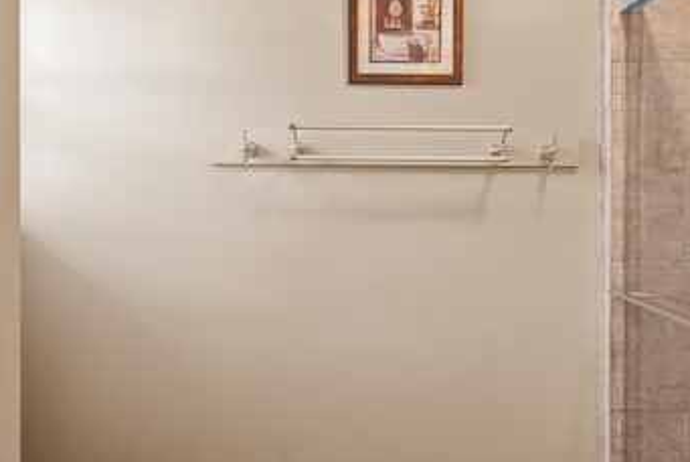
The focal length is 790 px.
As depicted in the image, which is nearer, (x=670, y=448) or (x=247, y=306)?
(x=670, y=448)

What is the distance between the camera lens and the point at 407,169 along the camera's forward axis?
2.29 m

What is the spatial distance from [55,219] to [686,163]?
5.70 ft

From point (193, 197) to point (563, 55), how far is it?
3.78ft

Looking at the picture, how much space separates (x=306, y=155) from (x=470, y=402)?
861mm

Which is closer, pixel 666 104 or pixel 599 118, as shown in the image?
pixel 666 104

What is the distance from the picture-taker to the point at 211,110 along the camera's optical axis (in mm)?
2311

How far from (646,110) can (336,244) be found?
0.93 m

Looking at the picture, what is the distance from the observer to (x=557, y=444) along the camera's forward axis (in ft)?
7.60

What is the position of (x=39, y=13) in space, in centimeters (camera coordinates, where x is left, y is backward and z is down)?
(89, -233, -64)

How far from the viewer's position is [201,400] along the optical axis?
236cm

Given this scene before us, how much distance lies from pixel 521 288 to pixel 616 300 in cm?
27

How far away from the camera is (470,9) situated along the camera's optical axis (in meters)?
2.25

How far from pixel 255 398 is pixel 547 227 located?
0.98 meters

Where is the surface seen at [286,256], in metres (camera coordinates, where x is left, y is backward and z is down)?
(0.17, -2.32, 0.07)

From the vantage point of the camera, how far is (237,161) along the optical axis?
7.52 ft

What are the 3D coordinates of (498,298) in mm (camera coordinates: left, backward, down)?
(-449, -2301, 196)

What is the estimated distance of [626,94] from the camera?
2.17 metres

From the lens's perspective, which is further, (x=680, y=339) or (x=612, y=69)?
(x=612, y=69)

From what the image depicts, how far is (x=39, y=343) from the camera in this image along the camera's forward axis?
7.82ft

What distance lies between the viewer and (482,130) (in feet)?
7.14
